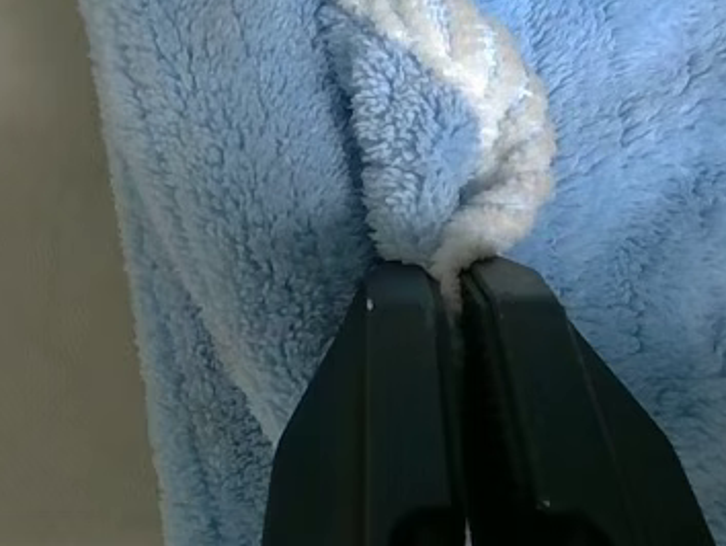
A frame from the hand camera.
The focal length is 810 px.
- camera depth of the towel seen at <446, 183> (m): 0.09
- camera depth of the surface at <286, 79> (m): 0.09
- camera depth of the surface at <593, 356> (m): 0.07
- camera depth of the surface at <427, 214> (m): 0.09
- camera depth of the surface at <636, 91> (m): 0.10
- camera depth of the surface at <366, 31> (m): 0.09
